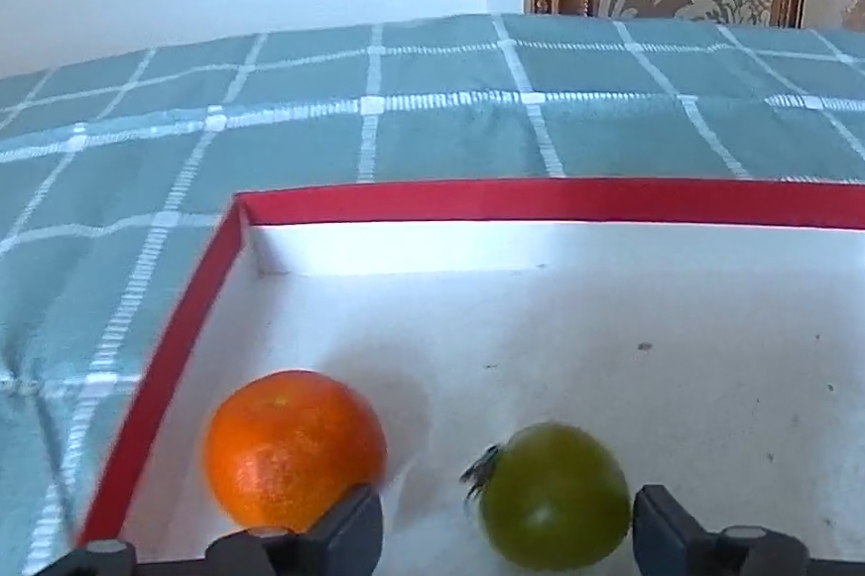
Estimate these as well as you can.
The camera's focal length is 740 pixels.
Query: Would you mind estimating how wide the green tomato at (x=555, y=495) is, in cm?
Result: 3.3
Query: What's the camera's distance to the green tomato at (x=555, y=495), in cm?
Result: 15.4
